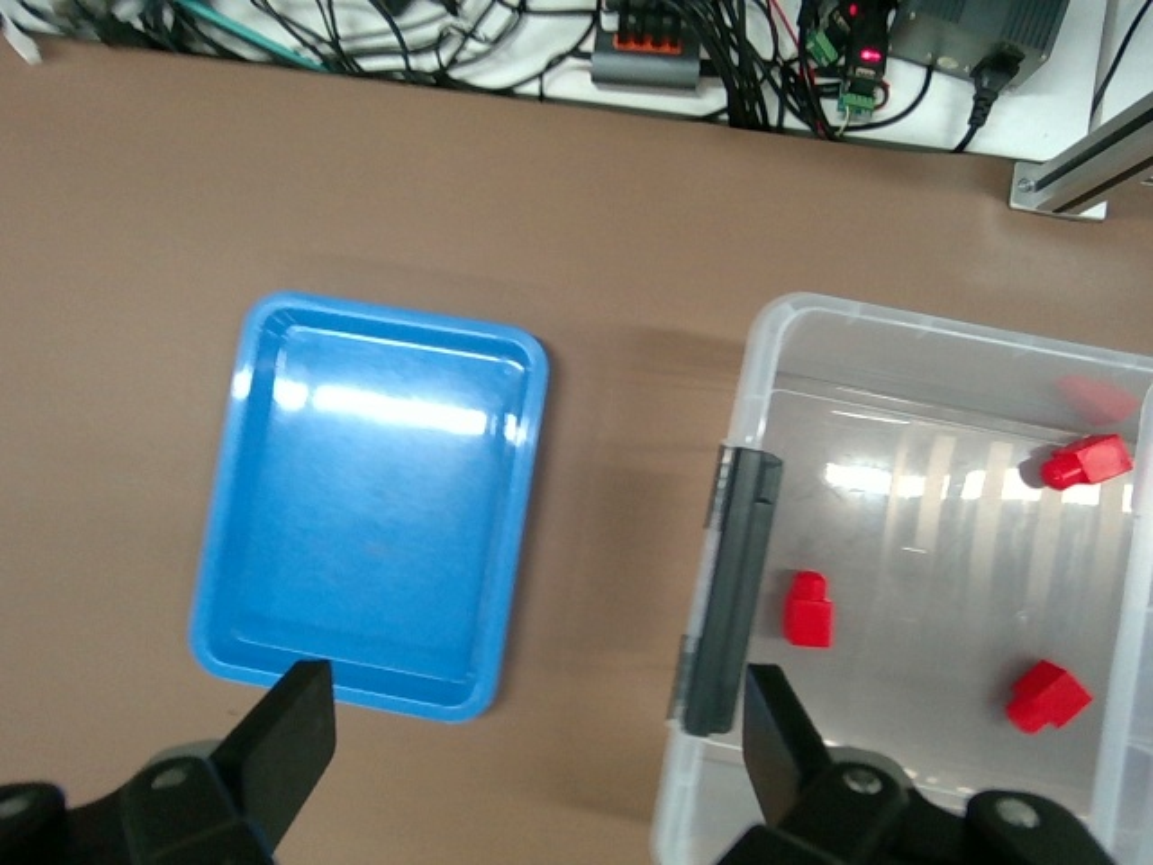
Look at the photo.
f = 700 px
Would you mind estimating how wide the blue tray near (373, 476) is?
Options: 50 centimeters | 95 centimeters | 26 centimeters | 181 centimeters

26 centimeters

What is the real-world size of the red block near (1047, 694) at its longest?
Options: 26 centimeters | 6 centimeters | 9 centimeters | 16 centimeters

6 centimeters

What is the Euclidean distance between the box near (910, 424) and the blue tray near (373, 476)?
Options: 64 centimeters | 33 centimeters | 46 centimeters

46 centimeters

